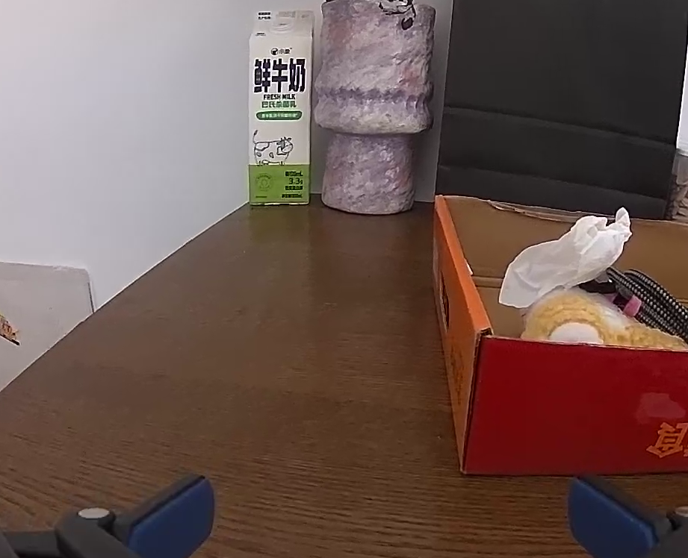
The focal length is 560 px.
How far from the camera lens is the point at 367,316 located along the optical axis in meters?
0.38

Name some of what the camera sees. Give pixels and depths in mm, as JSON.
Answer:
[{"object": "box", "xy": [680, 417], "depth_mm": 207}, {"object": "black paper bag", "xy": [564, 80], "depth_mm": 522}, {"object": "milk carton", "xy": [280, 111], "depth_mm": 618}]

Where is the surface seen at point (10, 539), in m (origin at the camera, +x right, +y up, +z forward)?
(-0.062, -0.045, 0.080)

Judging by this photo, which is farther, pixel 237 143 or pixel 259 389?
pixel 237 143

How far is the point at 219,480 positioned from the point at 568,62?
1.678 feet

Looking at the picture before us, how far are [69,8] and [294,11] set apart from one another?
40.3 cm

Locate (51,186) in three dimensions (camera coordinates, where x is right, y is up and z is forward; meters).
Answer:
(-0.494, 0.167, 0.842)

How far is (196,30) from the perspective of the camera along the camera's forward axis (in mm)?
699

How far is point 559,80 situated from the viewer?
0.52 m

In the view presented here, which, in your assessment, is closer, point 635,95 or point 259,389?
point 259,389

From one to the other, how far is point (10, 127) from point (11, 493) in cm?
82.9

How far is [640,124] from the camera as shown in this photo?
20.09 inches

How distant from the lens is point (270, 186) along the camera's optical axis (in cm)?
64.9

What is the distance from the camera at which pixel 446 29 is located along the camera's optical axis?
24.46 inches

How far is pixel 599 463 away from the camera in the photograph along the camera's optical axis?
0.22 metres

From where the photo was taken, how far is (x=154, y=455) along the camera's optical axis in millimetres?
244

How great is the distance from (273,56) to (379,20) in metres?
0.13

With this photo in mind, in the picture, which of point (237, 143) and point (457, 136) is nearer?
point (457, 136)
